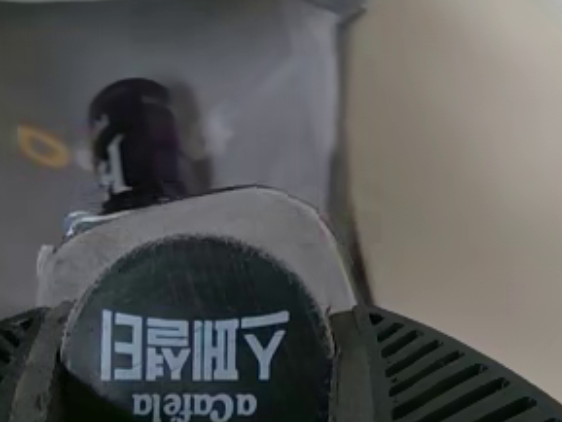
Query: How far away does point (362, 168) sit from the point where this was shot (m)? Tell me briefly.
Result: The camera sees point (362, 168) at a depth of 0.488 m.
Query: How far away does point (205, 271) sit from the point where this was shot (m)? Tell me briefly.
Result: The camera sees point (205, 271) at a depth of 0.105 m.
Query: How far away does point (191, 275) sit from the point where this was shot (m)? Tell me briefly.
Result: The camera sees point (191, 275) at a depth of 0.105 m.
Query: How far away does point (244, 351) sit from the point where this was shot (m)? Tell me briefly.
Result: The camera sees point (244, 351) at a depth of 0.104 m.
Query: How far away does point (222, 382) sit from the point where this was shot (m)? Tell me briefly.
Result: The camera sees point (222, 382) at a depth of 0.103 m.
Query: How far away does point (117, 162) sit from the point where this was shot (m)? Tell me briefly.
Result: The camera sees point (117, 162) at a depth of 0.420 m.
